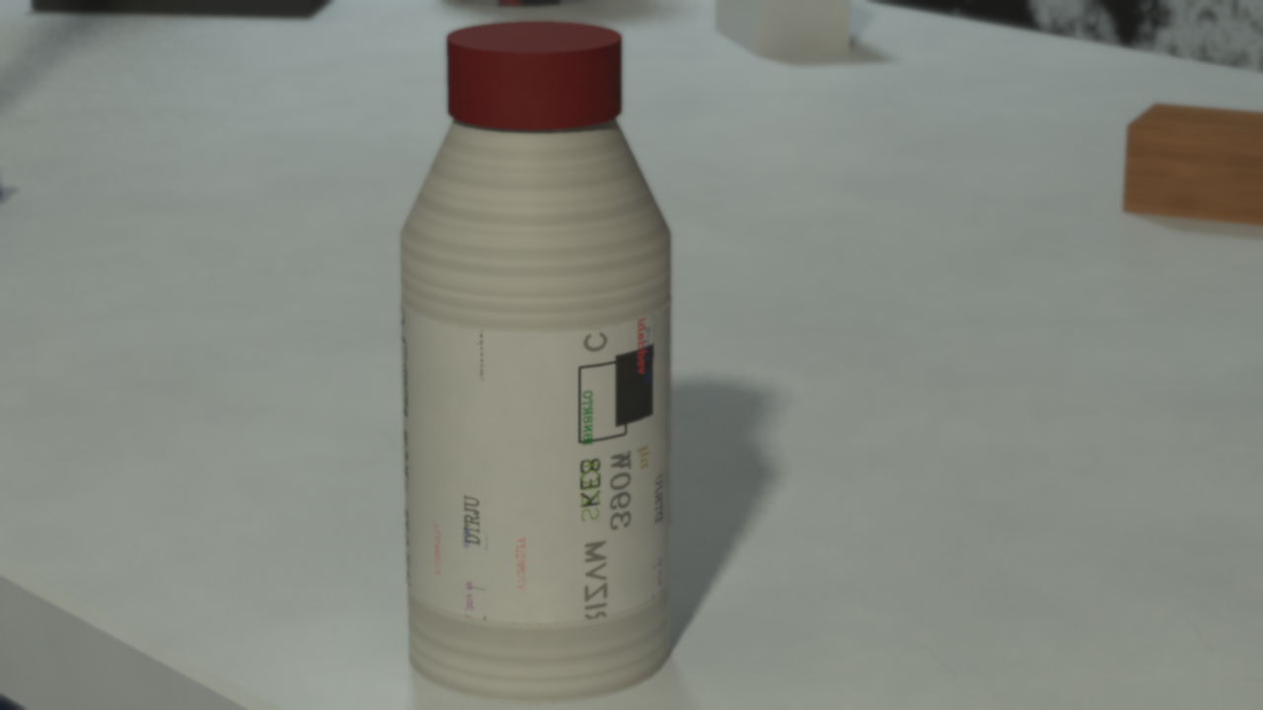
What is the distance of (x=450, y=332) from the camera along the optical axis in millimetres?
486

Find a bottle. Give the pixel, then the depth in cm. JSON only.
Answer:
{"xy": [536, 379], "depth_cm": 48.3}

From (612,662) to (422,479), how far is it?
0.046 metres

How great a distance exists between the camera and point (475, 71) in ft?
1.576

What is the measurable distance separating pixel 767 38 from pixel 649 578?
0.587m

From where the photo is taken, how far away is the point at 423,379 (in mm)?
493

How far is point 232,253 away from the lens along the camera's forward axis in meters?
0.793

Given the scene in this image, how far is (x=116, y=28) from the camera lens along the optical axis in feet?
3.683

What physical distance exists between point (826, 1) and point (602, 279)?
60.6cm

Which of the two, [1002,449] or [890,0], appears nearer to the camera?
[1002,449]

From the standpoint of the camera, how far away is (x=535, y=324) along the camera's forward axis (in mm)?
481

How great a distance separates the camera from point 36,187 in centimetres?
86.7

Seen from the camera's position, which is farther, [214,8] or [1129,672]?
[214,8]

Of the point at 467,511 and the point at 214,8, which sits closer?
the point at 467,511

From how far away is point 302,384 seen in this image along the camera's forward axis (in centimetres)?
67.8

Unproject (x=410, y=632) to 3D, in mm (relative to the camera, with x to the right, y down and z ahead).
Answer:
(-39, 50, 515)

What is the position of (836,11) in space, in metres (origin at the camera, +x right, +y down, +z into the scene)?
(0.076, -0.128, 1.073)

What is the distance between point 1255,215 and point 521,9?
41.8 cm
